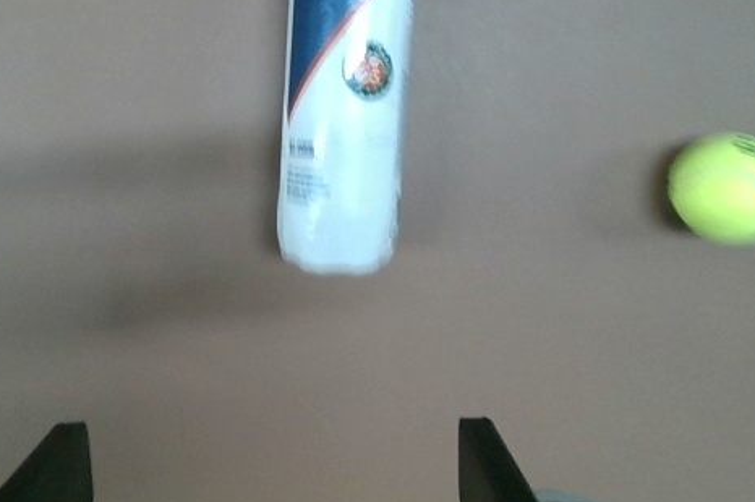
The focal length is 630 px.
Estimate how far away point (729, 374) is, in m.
0.441
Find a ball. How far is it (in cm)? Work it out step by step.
Pixel: (734, 188)
Edge pixels: (733, 133), (733, 245)
Size in pixels = 245 − 133 = 112 px
True size ≈ 7.0 cm
Depth = focal length × true size / size in pixels = 630 × 7.0 / 112 = 39.4 cm
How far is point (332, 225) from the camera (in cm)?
36.4
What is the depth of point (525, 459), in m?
0.449
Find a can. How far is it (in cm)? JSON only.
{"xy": [347, 73], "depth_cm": 34.7}
